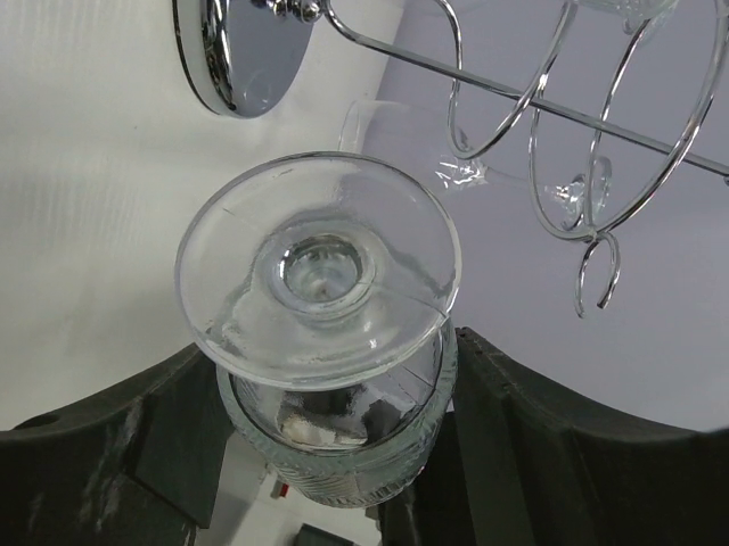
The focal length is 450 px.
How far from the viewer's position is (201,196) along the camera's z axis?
0.291 metres

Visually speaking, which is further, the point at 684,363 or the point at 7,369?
the point at 684,363

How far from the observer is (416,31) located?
796 mm

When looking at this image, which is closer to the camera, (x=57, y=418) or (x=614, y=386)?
(x=57, y=418)

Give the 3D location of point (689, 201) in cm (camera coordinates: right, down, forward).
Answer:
(53.7, -12.8, 73.5)

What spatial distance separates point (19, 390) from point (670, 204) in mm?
877

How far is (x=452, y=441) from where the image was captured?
0.255m

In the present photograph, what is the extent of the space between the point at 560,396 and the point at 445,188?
0.975ft

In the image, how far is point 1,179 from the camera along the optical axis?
0.148m

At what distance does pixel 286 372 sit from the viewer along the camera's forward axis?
0.090 m

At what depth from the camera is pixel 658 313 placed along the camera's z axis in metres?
0.783

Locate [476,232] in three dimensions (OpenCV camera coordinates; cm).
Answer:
(20.3, -8.5, 83.1)

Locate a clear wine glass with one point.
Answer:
(320, 274)

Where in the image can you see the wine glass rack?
(234,58)

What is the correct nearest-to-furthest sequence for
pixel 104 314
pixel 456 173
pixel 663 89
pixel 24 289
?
pixel 24 289 → pixel 104 314 → pixel 456 173 → pixel 663 89

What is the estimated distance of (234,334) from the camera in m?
0.093

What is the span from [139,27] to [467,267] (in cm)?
72.7

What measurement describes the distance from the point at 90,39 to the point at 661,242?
0.850 m

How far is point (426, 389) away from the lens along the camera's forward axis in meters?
0.113
